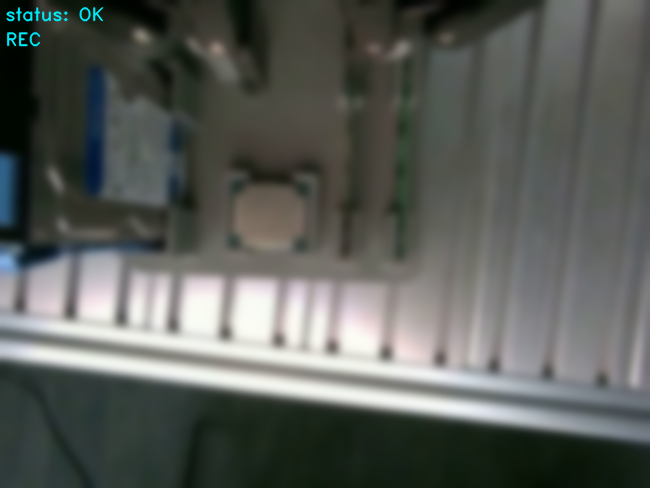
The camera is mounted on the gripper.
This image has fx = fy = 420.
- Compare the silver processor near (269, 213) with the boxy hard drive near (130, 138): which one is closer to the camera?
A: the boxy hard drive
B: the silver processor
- A
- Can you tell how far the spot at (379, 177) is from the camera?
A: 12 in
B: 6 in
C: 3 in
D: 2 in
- A
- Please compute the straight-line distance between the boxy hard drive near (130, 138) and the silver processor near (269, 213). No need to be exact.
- 4 in
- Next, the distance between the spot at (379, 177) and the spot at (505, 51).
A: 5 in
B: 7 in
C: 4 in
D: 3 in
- A
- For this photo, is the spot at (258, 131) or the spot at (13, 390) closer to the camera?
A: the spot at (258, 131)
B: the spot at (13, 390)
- A
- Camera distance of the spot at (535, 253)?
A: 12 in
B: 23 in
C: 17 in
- A
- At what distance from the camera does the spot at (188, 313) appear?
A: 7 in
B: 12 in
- B
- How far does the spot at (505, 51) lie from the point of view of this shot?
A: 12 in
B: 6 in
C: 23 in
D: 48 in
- A
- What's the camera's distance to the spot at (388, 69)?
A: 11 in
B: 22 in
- A
